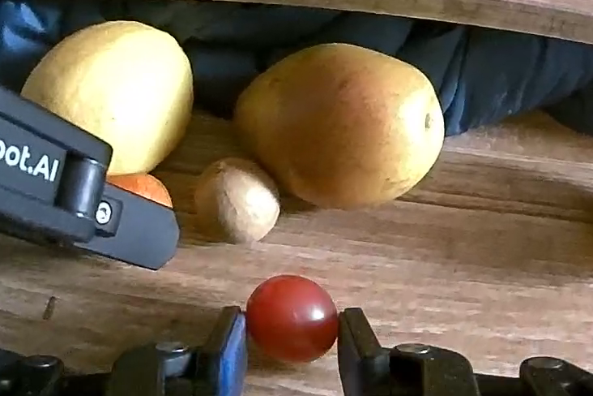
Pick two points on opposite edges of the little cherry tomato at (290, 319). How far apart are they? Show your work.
Real span ≈ 2.2 cm
Endpoints: (290, 274), (290, 364)
Span in the image = 364 - 274 = 90 px
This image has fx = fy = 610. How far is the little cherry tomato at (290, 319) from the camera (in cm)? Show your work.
Distance from the camera = focal length * real span / span in the image = 610 * 2.2 / 90 = 14.9 cm
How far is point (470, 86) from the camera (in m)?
0.200
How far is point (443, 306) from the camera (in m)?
0.176
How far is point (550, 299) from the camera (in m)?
0.175
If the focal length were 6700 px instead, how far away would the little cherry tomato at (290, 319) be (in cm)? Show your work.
Distance from the camera = focal length * real span / span in the image = 6700 * 2.2 / 90 = 163.8 cm
